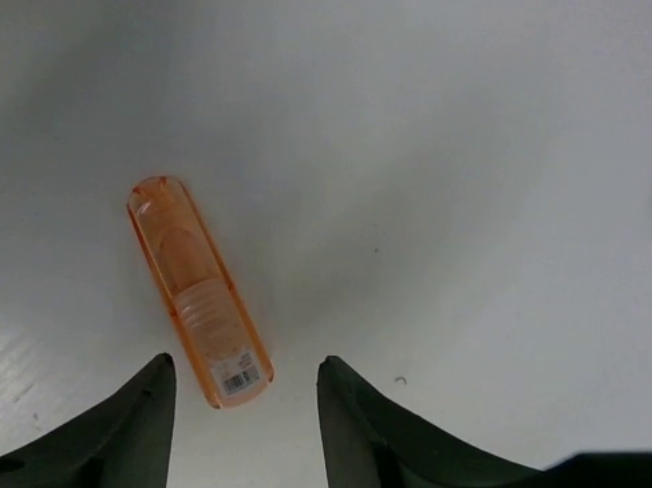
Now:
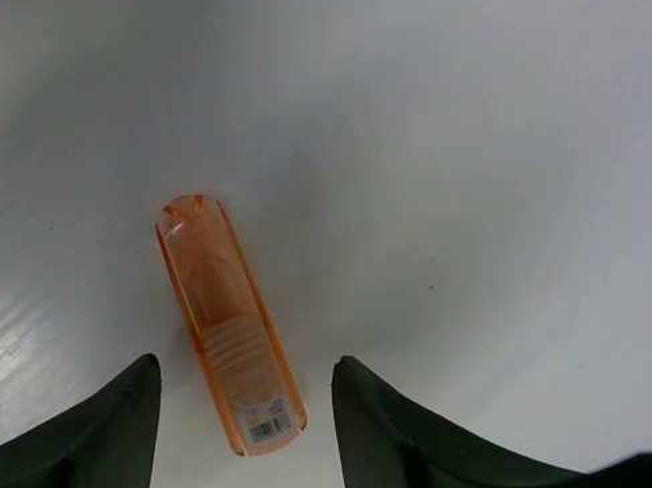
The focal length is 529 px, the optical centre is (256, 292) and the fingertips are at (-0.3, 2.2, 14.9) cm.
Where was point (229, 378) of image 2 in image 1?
[201, 337]
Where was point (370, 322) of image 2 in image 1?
[321, 284]
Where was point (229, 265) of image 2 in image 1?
[194, 236]
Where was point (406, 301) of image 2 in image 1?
[352, 264]
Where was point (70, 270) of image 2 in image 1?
[54, 248]
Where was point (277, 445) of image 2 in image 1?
[249, 397]
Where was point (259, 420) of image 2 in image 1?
[230, 373]
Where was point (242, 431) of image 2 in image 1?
[217, 385]
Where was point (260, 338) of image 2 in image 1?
[225, 300]
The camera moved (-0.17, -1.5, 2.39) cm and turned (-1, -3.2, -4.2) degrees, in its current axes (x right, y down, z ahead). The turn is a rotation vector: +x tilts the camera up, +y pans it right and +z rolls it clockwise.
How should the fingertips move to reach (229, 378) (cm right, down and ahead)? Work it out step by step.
In image 1: (201, 337)
Lens distortion: small
Corrected for the turn = (201, 337) rotated by (1, 3.2, 4.2) degrees = (228, 324)
Shift in y = 324 - 378 = -54 px
Pixels from centre = 324 - 292 = 32 px
Depth = (focal length * move down - pixels from centre * move ahead) / shift = (529 * (-1.5) - 32 * 2.39) / (-54) = (-793.5 - 76.48) / (-54) = -869.98 / (-54) = 16.1 cm
Right of the camera = (x - centre x) * depth / focal length = (229 - 256) * 16.1 / 529 = -0.8 cm
Down from the camera = (y - centre y) * depth / focal length = (378 - 292) * 16.1 / 529 = 2.6 cm
From the fingertips = (right, down, depth) - fingertips = (-0.8, 2.6, 16.1) - (-0.3, 2.2, 14.9) = (-0.5, 0.4, 1.2) cm
Between the fingers? maybe
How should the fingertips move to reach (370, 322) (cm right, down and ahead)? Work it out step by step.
In image 1: (321, 284)
Lens distortion: small
Corrected for the turn = (321, 284) rotated by (1, 3.2, 4.2) degrees = (352, 281)
Shift in y = 281 - 322 = -41 px
Pixels from centre = 281 - 292 = -11 px
Depth = (focal length * move down - pixels from centre * move ahead) / shift = (529 * (-1.5) - (-11) * 2.39) / (-41) = (-793.5 - (-26.29)) / (-41) = -767.21 / (-41) = 18.7 cm
Right of the camera = (x - centre x) * depth / focal length = (370 - 256) * 18.7 / 529 = 4.0 cm
Down from the camera = (y - centre y) * depth / focal length = (322 - 292) * 18.7 / 529 = 1.1 cm
From the fingertips = (right, down, depth) - fingertips = (4.0, 1.1, 18.7) - (-0.3, 2.2, 14.9) = (4.3, -1.1, 3.8) cm
Between the fingers? no
